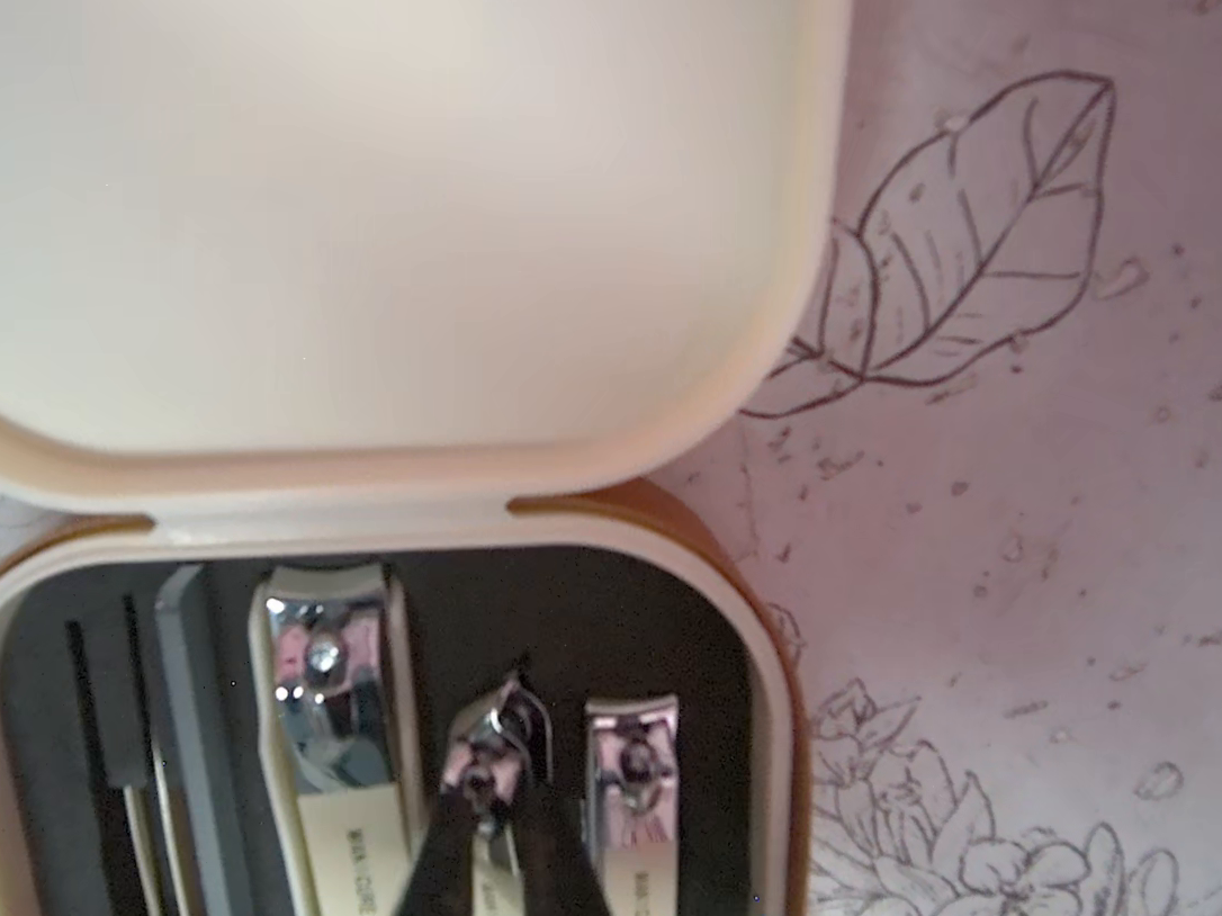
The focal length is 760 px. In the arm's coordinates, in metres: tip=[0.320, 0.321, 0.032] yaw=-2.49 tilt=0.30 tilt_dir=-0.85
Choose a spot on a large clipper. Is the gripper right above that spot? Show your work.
Large clipper: at (341, 714)
Spot straight below the gripper: (506, 834)
Error right in the picture ≈ -0.020 m
Error up in the picture ≈ 0.014 m
Picture right, in the arm's axes = (cos(yaw), sin(yaw)) = (cos(-2.49), sin(-2.49)) = (-0.795, -0.606)
Picture up, in the arm's axes = (-sin(yaw), cos(yaw)) = (0.606, -0.795)
Move = error right × picture right + error up × picture up = -0.020 × (-0.795, -0.606) + 0.014 × (0.606, -0.795) = (0.024, 0.001) m
New position = tip + move = (0.320, 0.321) + (0.024, 0.001) = (0.344, 0.322) m
Distance to move = √(0.024² + 0.001²) = 0.024 m
Lined up (within 0.02 m)? 0.024 ≥ 0.02, so no
